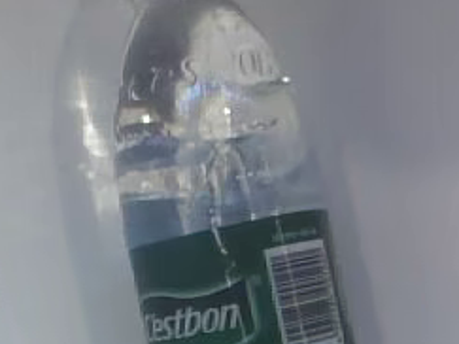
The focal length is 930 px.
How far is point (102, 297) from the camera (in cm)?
31.4
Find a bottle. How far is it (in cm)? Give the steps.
Location: (218, 176)
Endpoints: (123, 231), (321, 188)
Size in the image = sqrt((321 - 123)**2 + (231 - 188)**2) = 203 px
True size ~ 6.0 cm
Depth = focal length * true size / size in the image = 930 * 6.0 / 203 = 27.5 cm
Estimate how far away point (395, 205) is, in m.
0.313
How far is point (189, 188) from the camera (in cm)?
26.7
